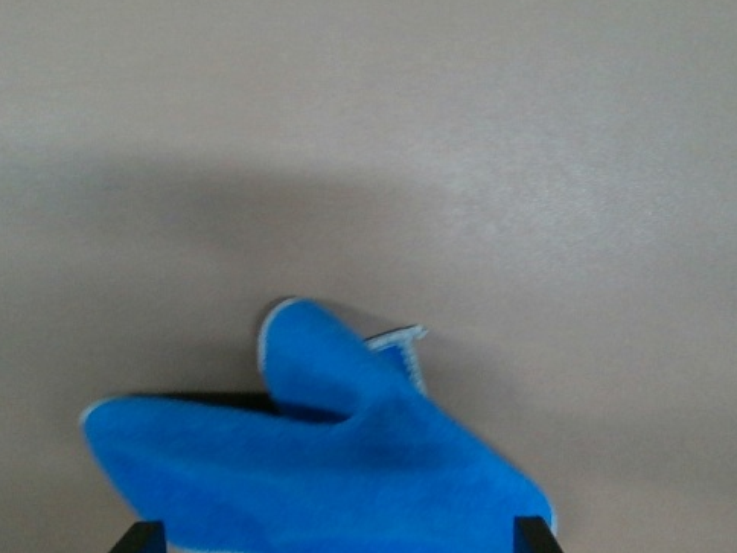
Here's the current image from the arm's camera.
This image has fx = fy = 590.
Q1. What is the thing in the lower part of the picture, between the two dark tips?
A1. A blue cloth

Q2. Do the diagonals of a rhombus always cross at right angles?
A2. Yes, the diagonals of a rhombus are always perpendicular.

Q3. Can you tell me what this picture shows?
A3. A folded blue cloth with pale stitched edges lies on a plain grey-brown surface, with two dark gripper tips at the bottom of the view.

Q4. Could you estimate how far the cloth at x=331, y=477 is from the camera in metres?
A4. 0.257 metres

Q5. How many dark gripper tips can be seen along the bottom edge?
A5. Two

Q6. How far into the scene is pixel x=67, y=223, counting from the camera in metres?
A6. 0.272 metres

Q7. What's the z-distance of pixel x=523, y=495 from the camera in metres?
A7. 0.267 metres

